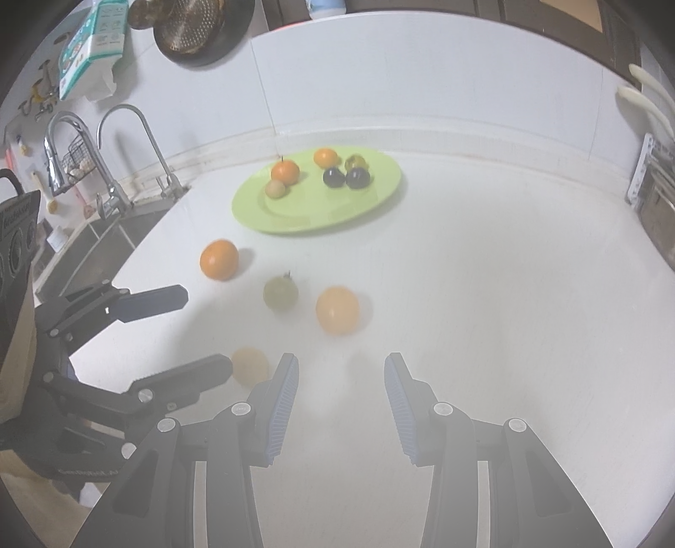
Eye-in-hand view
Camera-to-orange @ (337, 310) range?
16.9 centimetres
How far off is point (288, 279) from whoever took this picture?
19.7 centimetres
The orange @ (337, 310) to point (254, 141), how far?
41.1 centimetres
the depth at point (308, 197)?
30.5 centimetres
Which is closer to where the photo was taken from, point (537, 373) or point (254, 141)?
Point (537, 373)
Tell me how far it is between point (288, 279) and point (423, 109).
34.0 centimetres
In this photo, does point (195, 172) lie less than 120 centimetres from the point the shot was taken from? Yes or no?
Yes
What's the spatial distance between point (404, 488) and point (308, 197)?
30.7 centimetres
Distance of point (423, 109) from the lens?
31.7 centimetres
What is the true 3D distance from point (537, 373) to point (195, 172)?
66.7 centimetres
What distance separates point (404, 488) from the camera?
11.4 centimetres
